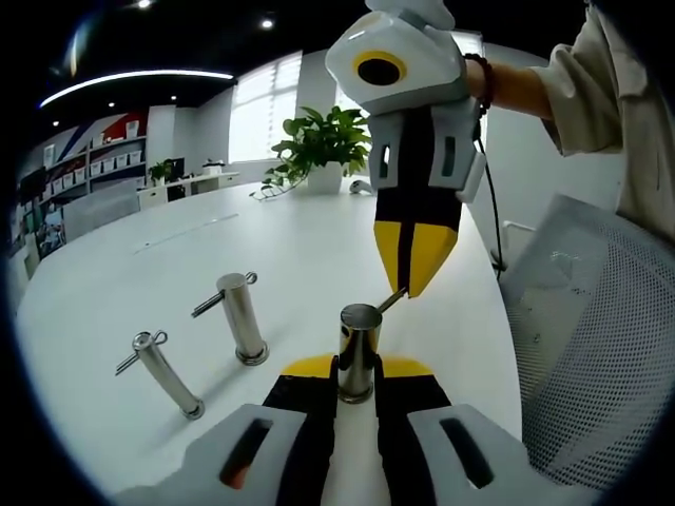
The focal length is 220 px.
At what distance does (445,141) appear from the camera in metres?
0.111

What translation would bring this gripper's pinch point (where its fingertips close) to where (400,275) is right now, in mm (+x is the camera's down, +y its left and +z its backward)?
(-47, -26, -20)

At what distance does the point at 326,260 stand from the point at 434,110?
0.749 ft

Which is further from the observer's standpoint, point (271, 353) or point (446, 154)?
point (271, 353)

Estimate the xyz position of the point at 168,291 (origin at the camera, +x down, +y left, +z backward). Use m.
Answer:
(0.041, 0.217, -0.194)

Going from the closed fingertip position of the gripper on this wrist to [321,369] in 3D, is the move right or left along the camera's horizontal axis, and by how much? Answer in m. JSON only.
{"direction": "left", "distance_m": 0.018}

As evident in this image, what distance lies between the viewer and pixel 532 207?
5.632 feet

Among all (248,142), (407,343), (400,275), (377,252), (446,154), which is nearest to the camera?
(446,154)

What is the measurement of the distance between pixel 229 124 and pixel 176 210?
388.9 centimetres

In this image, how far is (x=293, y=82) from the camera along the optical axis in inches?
96.22

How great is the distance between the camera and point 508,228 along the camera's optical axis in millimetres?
1382

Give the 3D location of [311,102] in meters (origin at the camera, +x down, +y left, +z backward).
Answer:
(-2.018, 0.539, -2.381)

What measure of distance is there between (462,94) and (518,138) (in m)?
2.423

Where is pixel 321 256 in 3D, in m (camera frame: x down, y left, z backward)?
(0.000, 0.044, -0.311)

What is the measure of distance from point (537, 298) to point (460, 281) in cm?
10.7

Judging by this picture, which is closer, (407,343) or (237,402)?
(237,402)

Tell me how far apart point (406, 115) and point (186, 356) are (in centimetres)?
24.2

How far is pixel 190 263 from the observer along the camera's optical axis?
0.860 ft

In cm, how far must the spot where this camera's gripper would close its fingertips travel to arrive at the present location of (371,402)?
3.4

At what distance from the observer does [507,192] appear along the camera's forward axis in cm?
181.4

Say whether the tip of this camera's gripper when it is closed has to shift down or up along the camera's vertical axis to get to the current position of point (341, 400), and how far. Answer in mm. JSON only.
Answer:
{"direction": "down", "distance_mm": 31}

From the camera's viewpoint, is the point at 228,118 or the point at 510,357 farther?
the point at 228,118

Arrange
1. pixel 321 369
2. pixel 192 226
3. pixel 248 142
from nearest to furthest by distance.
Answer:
1. pixel 321 369
2. pixel 192 226
3. pixel 248 142

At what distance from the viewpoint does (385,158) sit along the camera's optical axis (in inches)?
5.63

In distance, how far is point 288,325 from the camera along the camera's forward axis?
0.180 m

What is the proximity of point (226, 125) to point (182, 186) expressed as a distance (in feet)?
4.671

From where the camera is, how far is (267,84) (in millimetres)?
2628
